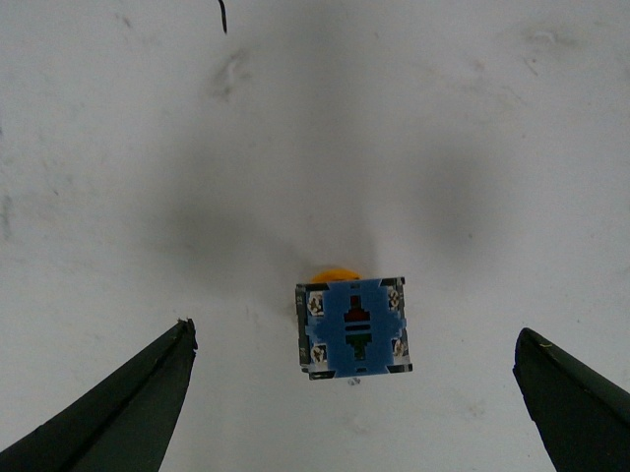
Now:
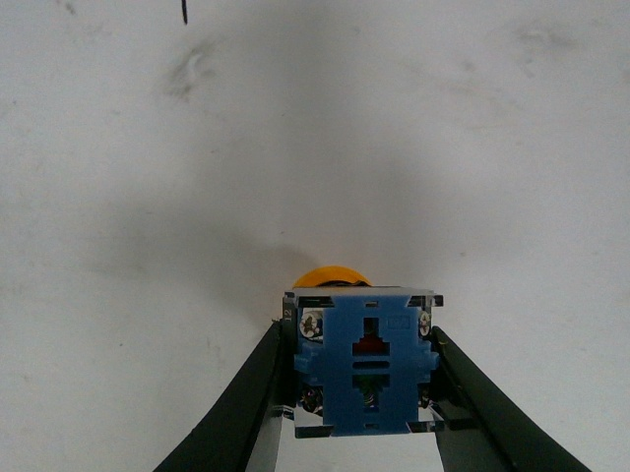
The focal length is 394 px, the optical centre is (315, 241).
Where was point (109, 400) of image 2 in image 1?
hidden
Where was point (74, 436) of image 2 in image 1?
hidden
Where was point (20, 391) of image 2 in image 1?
[93, 348]
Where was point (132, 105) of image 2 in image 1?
[180, 106]
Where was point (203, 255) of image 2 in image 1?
[242, 235]
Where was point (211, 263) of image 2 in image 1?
[249, 242]
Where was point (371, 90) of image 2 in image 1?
[389, 90]
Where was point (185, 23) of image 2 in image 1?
[225, 32]
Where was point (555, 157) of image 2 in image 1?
[557, 148]
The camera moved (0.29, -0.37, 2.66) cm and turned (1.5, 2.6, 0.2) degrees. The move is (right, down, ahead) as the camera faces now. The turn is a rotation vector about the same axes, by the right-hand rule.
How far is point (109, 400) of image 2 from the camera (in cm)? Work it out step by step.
Same point in image 1: hidden, so can't triangulate
Estimated depth ≈ 16.5 cm
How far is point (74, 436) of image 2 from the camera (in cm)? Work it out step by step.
Same point in image 1: hidden, so can't triangulate
Estimated depth ≈ 16.2 cm
